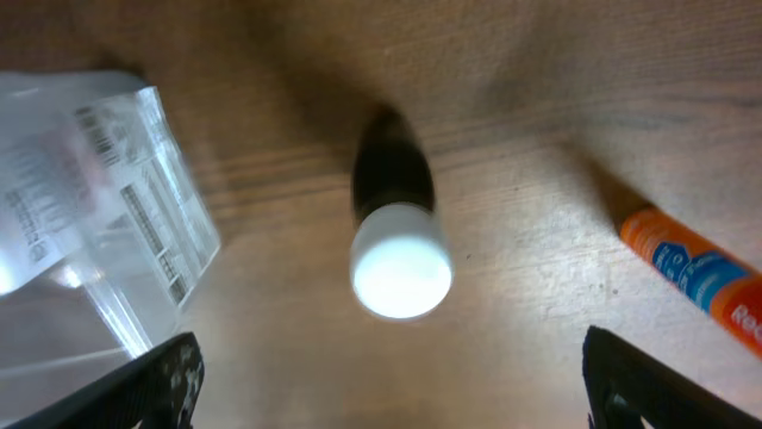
how much do we translate the arm in the plane perpendicular to the gripper's axis to target the dark white-capped bottle
I need it in centimeters.
0.7 cm right, 1.1 cm up
Camera-to-dark white-capped bottle range?
A: 10.9 cm
B: 23.2 cm
A
